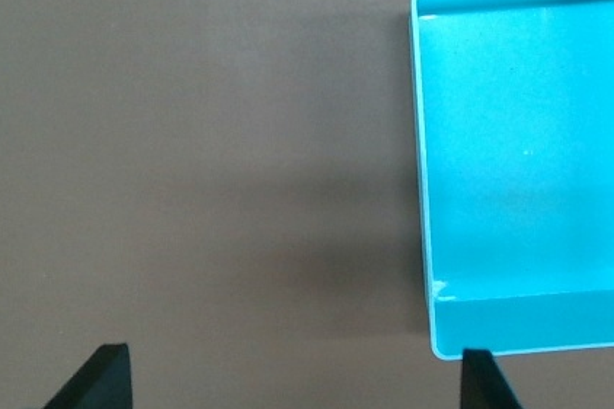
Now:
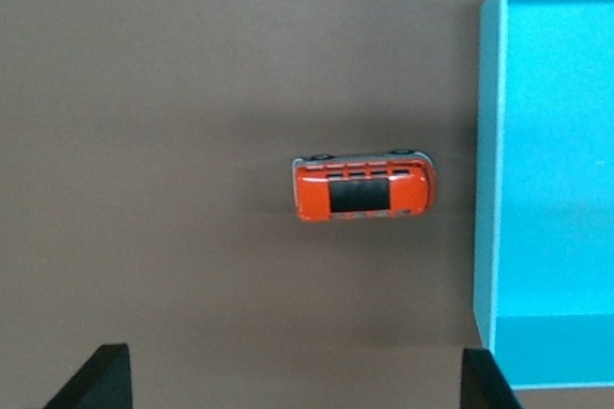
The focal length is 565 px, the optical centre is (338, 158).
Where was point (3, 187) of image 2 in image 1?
[5, 207]
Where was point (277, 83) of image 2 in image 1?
[245, 98]
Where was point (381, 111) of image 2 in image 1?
[340, 117]
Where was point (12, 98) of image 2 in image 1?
[11, 126]
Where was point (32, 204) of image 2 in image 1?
[32, 221]
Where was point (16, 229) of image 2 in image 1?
[18, 245]
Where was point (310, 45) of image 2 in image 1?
[273, 63]
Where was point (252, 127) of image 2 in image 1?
[225, 139]
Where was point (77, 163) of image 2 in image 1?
[71, 181]
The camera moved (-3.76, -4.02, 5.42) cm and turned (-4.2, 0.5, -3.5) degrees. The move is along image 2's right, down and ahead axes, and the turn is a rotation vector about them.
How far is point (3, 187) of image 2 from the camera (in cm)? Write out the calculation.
Same point in image 1: (5, 207)
Lens distortion: small
Without the rotation = (5, 207) rotated by (4.2, -0.5, 3.5) degrees = (-2, 145)
Shift in y = 145 - 187 = -42 px
Pixels from centre = 145 - 158 = -13 px
Depth = (focal length * move down - pixels from centre * move ahead) / shift = (565 * (-4.02) - (-13) * 5.42) / (-42) = (-2271.3 - (-70.46)) / (-42) = -2200.84 / (-42) = 52.4 cm
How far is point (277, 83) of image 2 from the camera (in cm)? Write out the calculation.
Same point in image 1: (245, 98)
Lens distortion: small
Without the rotation = (245, 98) rotated by (4.2, -0.5, 3.5) degrees = (244, 50)
Shift in x = 244 - 277 = -33 px
Pixels from centre = 244 - 338 = -94 px
Depth = (focal length * move right - pixels from centre * move ahead) / shift = (565 * (-3.76) - (-94) * 5.42) / (-33) = (-2124.4 - (-509.48)) / (-33) = -1614.92 / (-33) = 48.9 cm
